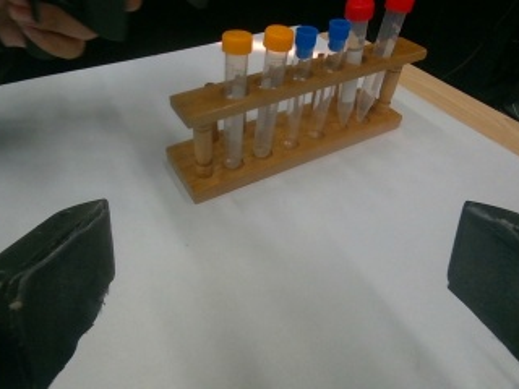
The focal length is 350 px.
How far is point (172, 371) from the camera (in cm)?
20.6
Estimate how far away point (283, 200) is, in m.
0.30
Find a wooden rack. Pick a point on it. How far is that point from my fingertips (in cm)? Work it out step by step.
Where the fingertips would meet: pixel (272, 214), depth ≈ 11.2 cm
Wooden rack: pixel (200, 104), depth ≈ 25.1 cm
Ahead = object depth - fingertip depth = 25.1 - 11.2 = 13.9 cm
Right of the fingertips ≈ -4.0 cm
Down from the fingertips ≈ -7.0 cm
Distance = sqrt(ahead^2 + right^2 + down^2) = sqrt(13.9^2 + (-4.0)^2 + (-7.0)^2) = 16.1 cm
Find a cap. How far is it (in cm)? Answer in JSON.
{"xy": [235, 38], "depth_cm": 23.9}
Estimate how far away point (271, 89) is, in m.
0.27
